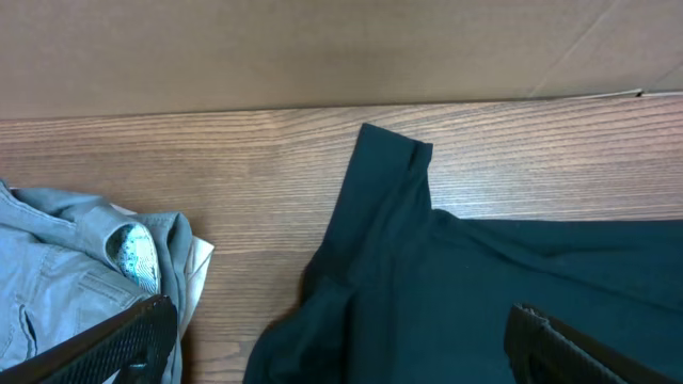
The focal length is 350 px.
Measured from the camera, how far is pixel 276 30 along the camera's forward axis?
28.1 cm

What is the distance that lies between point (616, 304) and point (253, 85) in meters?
0.419

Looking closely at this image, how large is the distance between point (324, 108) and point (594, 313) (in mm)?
346

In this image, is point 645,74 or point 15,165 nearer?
point 645,74

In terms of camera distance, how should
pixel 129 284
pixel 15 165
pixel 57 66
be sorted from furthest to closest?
1. pixel 15 165
2. pixel 57 66
3. pixel 129 284

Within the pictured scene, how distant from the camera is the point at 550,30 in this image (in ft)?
0.955

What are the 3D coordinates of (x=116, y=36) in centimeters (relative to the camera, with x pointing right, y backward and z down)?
(-18.6, -28.3, -12.9)

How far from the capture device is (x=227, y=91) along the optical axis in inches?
14.54

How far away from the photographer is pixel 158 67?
32.5 centimetres

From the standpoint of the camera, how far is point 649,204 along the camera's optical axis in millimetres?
353

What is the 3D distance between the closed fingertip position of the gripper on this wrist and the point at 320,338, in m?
0.228

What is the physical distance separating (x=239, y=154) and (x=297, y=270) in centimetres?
14.7

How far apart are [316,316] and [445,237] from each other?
15.3 centimetres

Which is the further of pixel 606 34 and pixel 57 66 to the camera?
pixel 57 66

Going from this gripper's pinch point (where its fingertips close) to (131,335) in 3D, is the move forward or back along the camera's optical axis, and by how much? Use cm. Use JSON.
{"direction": "back", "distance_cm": 1.9}

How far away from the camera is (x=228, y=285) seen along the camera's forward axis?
356 millimetres

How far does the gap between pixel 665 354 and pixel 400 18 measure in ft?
1.257

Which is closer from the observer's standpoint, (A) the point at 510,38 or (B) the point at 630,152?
(A) the point at 510,38

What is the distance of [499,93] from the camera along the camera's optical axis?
0.387 metres

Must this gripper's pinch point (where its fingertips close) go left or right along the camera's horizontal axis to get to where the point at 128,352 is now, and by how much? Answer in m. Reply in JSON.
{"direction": "left", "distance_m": 0.046}

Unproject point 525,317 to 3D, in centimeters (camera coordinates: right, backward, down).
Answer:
(4.6, -8.6, 3.1)

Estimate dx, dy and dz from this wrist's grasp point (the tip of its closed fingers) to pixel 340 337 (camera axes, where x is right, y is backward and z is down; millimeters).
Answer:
(0, -221, 98)

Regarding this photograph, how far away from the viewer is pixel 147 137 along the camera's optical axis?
1.330 feet

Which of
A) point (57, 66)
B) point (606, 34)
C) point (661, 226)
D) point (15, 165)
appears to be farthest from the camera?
point (15, 165)

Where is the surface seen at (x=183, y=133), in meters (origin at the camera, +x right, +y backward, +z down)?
(-0.186, -0.404, -0.069)

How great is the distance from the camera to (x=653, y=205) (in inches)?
13.89

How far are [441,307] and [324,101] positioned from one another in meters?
0.252
